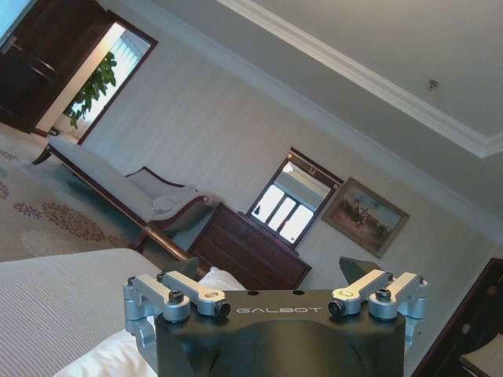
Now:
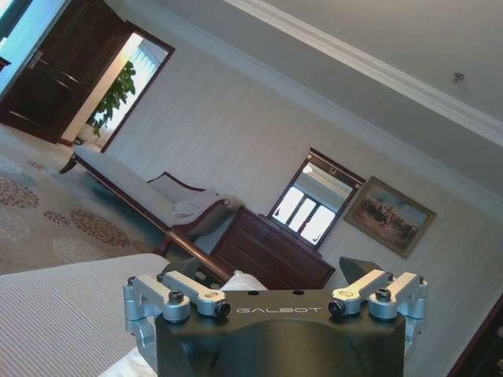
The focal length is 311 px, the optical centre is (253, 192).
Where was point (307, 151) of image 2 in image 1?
[288, 150]
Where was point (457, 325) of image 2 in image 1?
[425, 323]
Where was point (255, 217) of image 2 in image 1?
[235, 214]
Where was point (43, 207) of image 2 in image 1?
[13, 199]
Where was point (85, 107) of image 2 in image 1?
[62, 96]
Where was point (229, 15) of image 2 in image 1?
[214, 11]
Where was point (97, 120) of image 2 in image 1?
[75, 111]
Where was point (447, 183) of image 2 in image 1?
[421, 186]
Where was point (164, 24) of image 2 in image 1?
[147, 16]
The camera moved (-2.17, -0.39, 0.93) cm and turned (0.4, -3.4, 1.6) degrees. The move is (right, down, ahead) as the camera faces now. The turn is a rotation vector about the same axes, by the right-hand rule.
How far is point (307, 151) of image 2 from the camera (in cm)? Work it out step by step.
In image 1: (288, 150)
Lens distortion: small
Corrected for the turn = (288, 150) rotated by (-0.4, 3.4, -1.6) degrees = (306, 151)
Shift in x = 306 − 307 = -1 px, too small to triangulate
Estimated depth ≈ 373.5 cm
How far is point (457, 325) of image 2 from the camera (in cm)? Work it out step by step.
In image 1: (425, 323)
Lens distortion: small
Corrected for the turn = (425, 323) rotated by (-0.4, 3.4, -1.6) degrees = (454, 325)
Shift in x = 454 − 457 = -3 px, too small to triangulate
Estimated depth ≈ 323.9 cm
